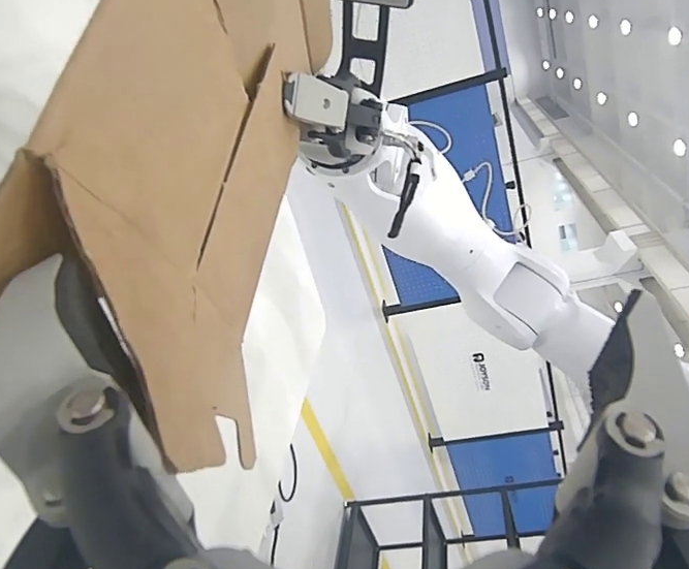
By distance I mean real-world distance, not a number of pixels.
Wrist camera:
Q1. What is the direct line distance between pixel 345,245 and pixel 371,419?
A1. 1.10 m

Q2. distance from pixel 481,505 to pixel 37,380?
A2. 3.73 m

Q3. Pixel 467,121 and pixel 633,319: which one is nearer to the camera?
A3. pixel 633,319

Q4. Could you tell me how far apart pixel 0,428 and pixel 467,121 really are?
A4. 3.10 m

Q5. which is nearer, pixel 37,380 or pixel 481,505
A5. pixel 37,380

